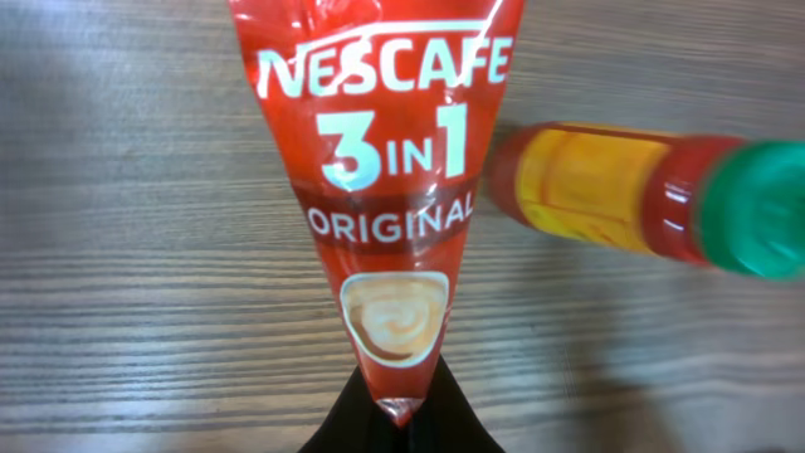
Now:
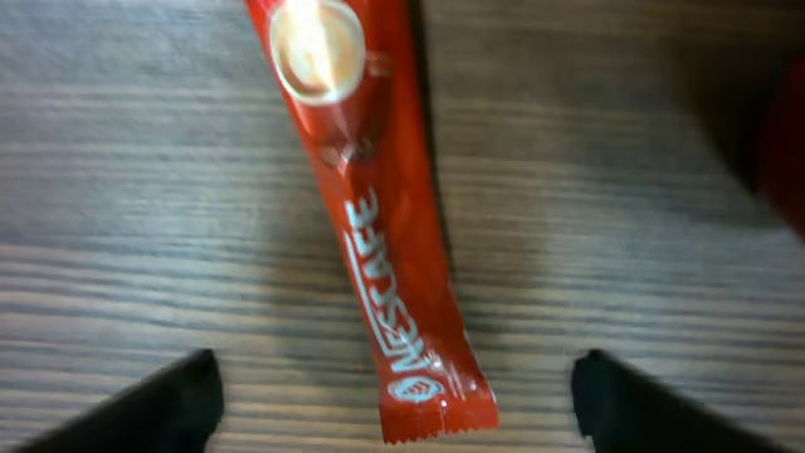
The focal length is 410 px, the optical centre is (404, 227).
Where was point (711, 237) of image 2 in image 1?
[488, 219]
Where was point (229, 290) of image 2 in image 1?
[295, 263]
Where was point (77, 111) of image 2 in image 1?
[243, 187]
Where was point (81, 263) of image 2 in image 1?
[226, 256]
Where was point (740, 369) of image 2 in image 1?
[521, 282]
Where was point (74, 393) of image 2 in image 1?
[201, 339]
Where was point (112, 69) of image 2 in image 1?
[261, 171]
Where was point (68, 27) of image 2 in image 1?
[248, 157]
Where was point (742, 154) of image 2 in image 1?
[488, 187]
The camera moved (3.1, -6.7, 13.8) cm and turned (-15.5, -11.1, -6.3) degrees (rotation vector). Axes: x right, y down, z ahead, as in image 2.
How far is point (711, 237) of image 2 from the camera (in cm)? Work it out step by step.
Same point in image 1: (488, 219)
Lens distortion: small
Without the rotation = (488, 219) rotated by (15.5, 11.1, 6.3) degrees = (588, 116)
Shift in x = 588 − 711 = -123 px
Pixels from centre = 588 − 404 = 184 px
Depth = (focal length × move right − pixels from centre × move ahead) / shift = (410 × 3.1 − 184 × 13.8) / (-123) = (1271 − 2539.2) / (-123) = -1268.2 / (-123) = 10.3 cm
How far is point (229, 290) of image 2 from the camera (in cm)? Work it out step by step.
Same point in image 1: (295, 263)
Lens distortion: small
Without the rotation = (295, 263) rotated by (15.5, 11.1, 6.3) degrees = (379, 144)
Shift in x = 379 − 229 = 150 px
Pixels from centre = 379 − 404 = -25 px
Depth = (focal length × move right − pixels from centre × move ahead) / shift = (410 × 3.1 − (-25) × 13.8) / 150 = (1271 − (-345)) / 150 = 1616 / 150 = 10.8 cm
